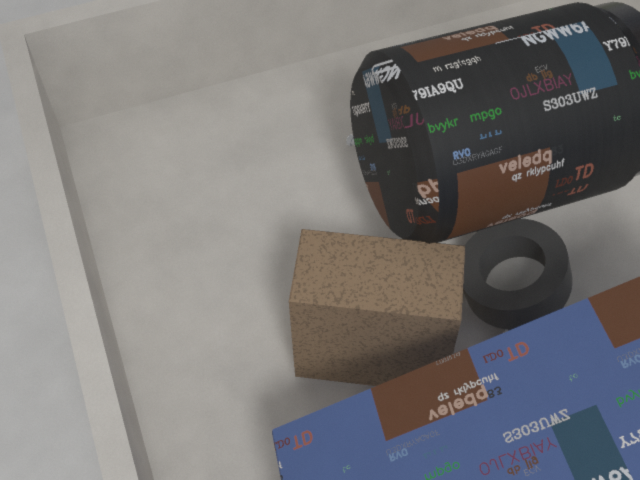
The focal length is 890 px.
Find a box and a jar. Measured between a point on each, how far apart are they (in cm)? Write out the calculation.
Box: at (373, 306), depth ≈ 36.3 cm
Jar: at (499, 119), depth ≈ 35.3 cm
Offset across the image ≈ 9.0 cm
Depth offset = 36.3 - 35.3 = 1.0 cm
Straight-line distance = √(offset across the image² + depth offset²) = √(9.0² + 1.0²) = 9.1 cm
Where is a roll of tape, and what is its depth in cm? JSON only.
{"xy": [513, 246], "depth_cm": 44.5}
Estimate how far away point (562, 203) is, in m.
0.393
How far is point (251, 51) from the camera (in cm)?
52.4
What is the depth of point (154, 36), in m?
0.489
